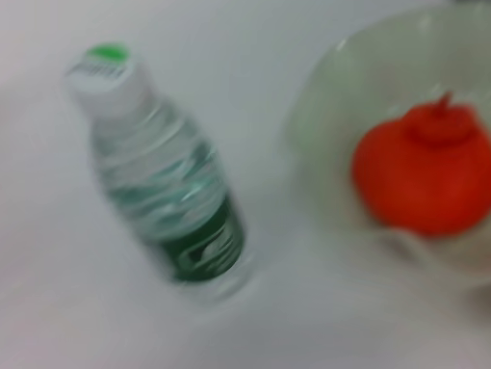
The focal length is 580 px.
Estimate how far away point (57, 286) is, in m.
0.382
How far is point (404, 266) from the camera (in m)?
0.355
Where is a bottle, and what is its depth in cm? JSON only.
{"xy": [161, 185], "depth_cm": 27.6}
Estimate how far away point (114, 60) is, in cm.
24.3
